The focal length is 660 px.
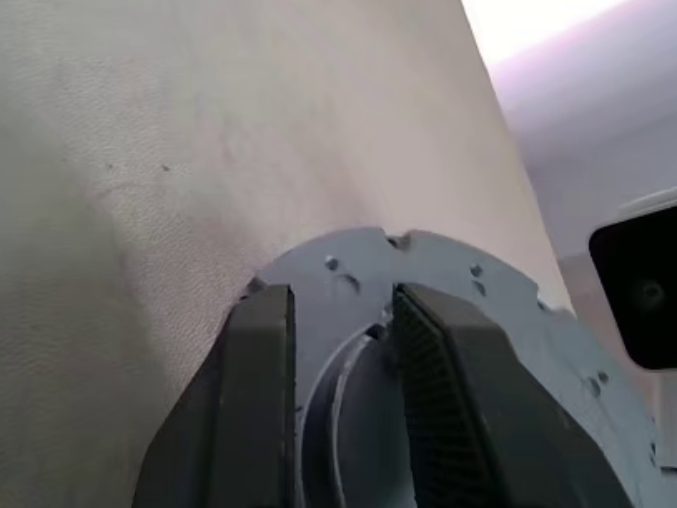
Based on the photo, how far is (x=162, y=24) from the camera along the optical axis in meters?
0.16

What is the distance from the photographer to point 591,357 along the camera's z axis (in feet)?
0.45

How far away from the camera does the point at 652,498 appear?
0.371 feet

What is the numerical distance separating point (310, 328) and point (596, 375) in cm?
6.3

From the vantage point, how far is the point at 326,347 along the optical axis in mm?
100

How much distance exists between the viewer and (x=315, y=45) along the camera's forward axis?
0.25 metres

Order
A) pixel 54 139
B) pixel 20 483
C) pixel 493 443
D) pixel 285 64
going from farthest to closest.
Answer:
pixel 285 64 → pixel 54 139 → pixel 20 483 → pixel 493 443

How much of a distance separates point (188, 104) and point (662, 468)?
0.418ft

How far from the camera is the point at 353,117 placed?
256 millimetres

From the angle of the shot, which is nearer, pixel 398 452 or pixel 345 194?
pixel 398 452

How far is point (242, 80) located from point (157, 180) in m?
0.06

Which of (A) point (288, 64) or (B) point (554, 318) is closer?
(B) point (554, 318)

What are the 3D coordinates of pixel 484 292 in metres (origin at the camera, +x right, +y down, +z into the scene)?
(0.027, 0.007, 0.124)

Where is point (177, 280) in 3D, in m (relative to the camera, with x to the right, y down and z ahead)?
(-0.033, 0.005, 0.131)

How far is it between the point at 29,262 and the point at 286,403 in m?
0.06

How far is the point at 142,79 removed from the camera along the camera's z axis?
147 mm

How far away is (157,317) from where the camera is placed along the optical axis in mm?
122
